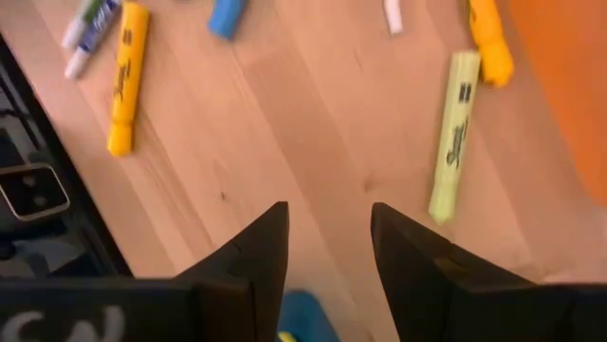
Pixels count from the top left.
**What's the forward offset of the pale yellow-green marker from the fingertips along the tool axis?
1) 0.210 m
2) 0.115 m
3) 0.385 m**
2) 0.115 m

**Move the jaws to point at the pale yellow-green marker: how far each way?
1) right: 0.093 m, then up: 0.002 m
2) left: 0.093 m, then up: 0.002 m**
1) right: 0.093 m, then up: 0.002 m

